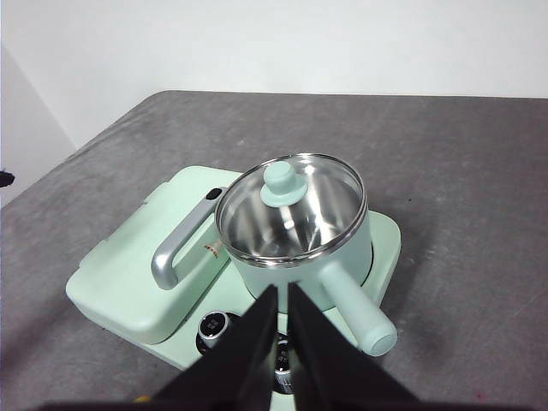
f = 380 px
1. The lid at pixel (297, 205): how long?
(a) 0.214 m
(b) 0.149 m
b
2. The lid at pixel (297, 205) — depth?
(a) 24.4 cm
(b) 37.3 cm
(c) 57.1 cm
b
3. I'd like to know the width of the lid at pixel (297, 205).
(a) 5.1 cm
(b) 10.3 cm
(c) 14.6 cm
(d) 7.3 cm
b
